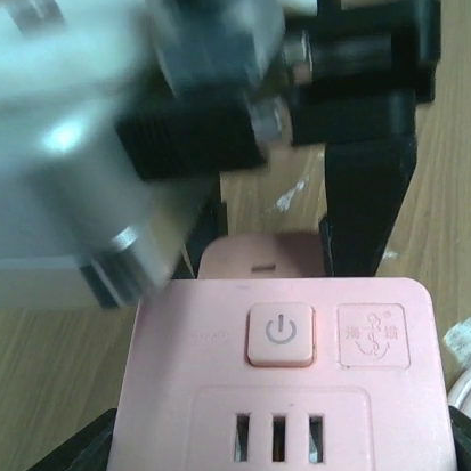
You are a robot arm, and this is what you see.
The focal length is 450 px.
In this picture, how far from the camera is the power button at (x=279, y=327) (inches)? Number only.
3.3
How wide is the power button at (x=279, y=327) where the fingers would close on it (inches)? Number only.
0.5
